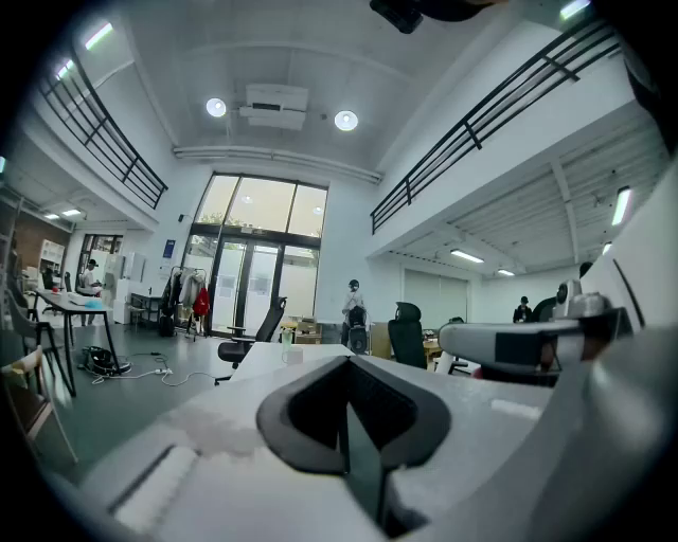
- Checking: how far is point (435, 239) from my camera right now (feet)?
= 9.8
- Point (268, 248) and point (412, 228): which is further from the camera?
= point (268, 248)
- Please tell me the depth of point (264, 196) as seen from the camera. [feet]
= 12.3
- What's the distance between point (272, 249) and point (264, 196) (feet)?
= 5.0
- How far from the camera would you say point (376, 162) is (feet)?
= 12.0
